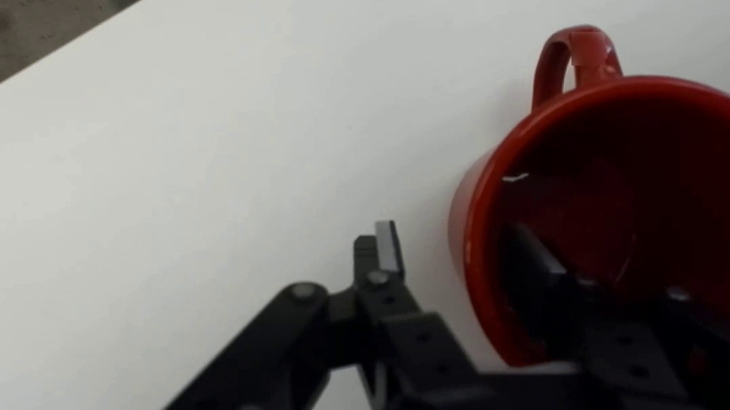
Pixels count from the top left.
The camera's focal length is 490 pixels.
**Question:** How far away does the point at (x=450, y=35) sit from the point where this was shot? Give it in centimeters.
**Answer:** The depth is 21.5 cm.

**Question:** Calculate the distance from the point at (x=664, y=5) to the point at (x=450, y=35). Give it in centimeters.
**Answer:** Just about 9.0 cm.

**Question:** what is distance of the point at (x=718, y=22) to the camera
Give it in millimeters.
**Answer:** 209 mm or so.

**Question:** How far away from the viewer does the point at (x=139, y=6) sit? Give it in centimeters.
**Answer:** The camera is 22.3 cm from the point at (x=139, y=6).

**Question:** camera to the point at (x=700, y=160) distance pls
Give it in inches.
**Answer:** Around 5.9 in.

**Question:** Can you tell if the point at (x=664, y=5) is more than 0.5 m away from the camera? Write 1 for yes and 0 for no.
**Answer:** 0

